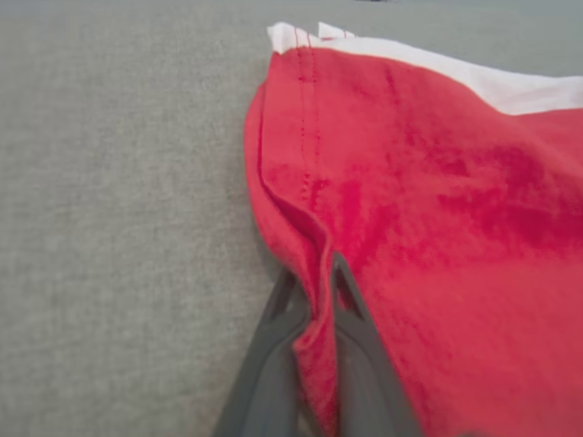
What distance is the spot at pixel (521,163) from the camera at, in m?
The spot at pixel (521,163) has a depth from the camera of 0.120 metres.
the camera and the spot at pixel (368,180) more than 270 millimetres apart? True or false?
false
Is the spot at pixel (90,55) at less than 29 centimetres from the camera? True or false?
true
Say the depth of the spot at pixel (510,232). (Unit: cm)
Seen from the camera, the spot at pixel (510,232) lies at a depth of 11.8 centimetres.
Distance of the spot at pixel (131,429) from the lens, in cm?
Looking through the camera, the spot at pixel (131,429) is about 7.7 centimetres away.
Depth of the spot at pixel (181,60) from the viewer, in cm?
The range from the camera to the spot at pixel (181,60) is 16.6 centimetres.
